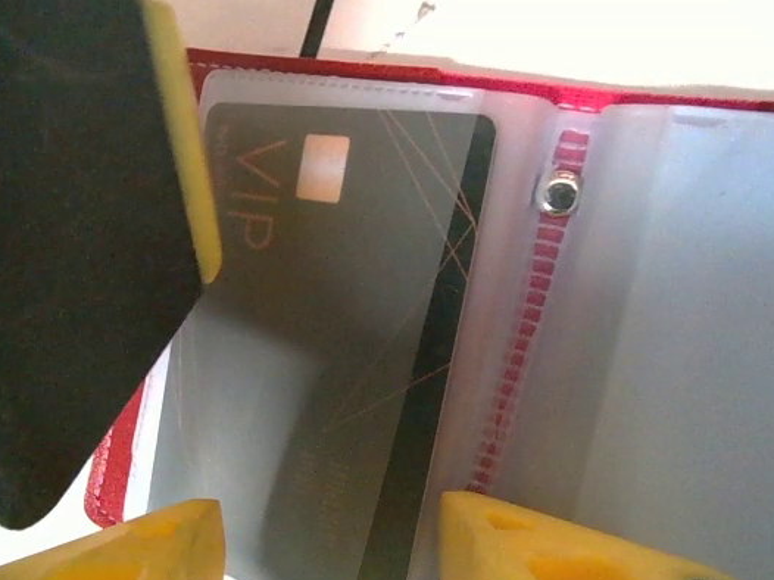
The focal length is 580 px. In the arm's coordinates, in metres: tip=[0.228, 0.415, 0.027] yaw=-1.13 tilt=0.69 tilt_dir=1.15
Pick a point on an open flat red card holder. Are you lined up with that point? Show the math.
Open flat red card holder: pixel (287, 64)
Where the gripper would land if lowered straight down: (358, 508)
Gap right in the picture ≈ -0.011 m
Gap up in the picture ≈ 0.080 m
Picture right, in the arm's axes = (cos(yaw), sin(yaw)) = (cos(-1.13), sin(-1.13)) = (0.427, -0.904)
Picture up, in the arm's axes = (-sin(yaw), cos(yaw)) = (0.904, 0.427)
Move = gap right × picture right + gap up × picture up = -0.011 × (0.427, -0.904) + 0.080 × (0.904, 0.427) = (0.068, 0.044) m
Goal = tip + move = (0.228, 0.415) + (0.068, 0.044) = (0.296, 0.459) m
Distance to move = √(0.068² + 0.044²) = 0.081 m
Lined up (within 0.02 m)? 0.081 ≥ 0.02, so no
